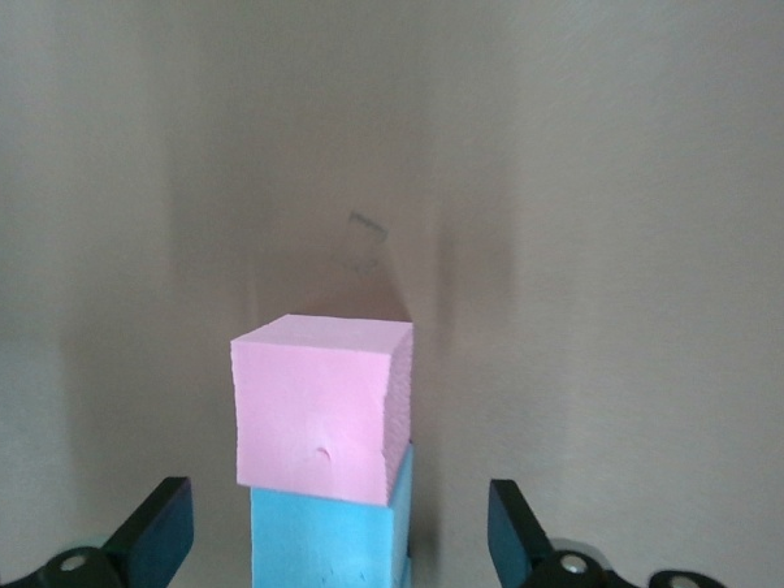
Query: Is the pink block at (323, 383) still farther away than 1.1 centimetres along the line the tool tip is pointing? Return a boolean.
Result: True
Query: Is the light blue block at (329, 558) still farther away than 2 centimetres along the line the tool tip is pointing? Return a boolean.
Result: True
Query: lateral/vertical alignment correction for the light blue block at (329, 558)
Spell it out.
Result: Left one centimetre, then down four centimetres
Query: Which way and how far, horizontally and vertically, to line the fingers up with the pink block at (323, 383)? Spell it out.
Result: Left one centimetre, then up four centimetres
